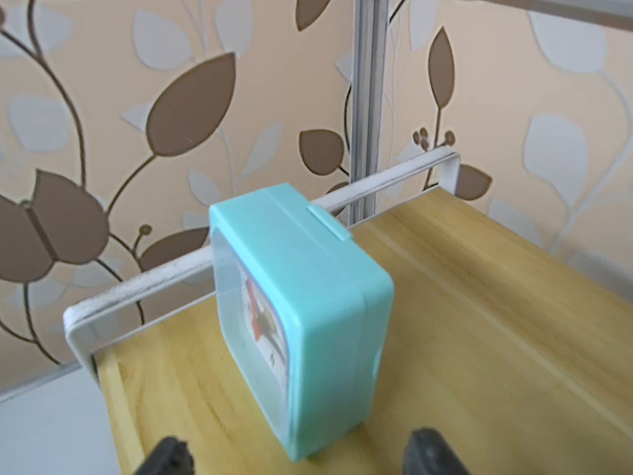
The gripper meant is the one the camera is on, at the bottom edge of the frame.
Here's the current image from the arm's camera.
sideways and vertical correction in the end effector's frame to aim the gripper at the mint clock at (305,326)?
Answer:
Right 2 mm and up 25 mm
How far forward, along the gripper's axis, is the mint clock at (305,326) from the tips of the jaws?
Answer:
About 15 mm
